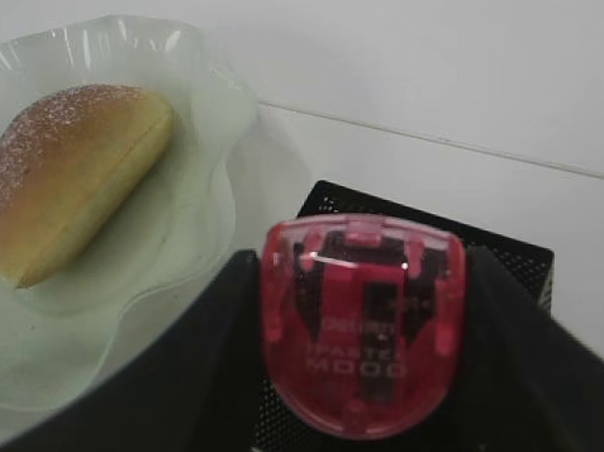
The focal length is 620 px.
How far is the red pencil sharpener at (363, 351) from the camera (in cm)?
11.0
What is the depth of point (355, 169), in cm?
32.4
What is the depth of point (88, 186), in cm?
30.0
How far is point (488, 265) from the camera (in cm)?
10.8
